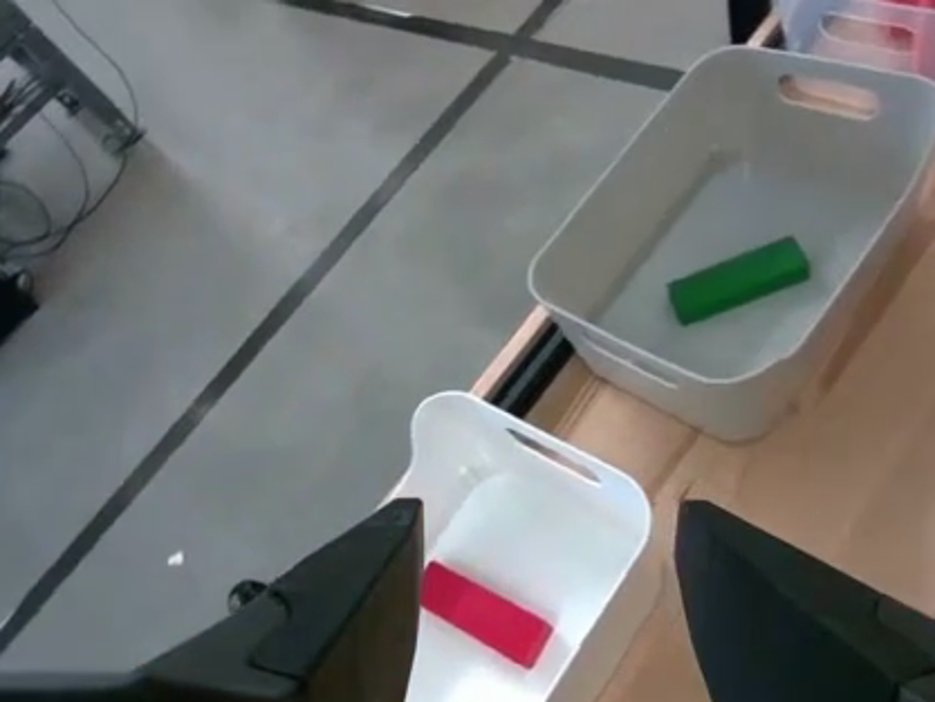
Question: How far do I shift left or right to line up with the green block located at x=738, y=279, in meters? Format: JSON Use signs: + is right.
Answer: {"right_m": 0.127}

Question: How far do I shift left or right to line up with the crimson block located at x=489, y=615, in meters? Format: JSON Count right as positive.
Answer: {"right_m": -0.014}

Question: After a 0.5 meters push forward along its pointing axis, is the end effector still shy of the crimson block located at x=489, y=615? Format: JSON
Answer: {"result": false}

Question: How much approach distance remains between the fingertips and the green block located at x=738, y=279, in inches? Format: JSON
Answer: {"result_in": 12.5}

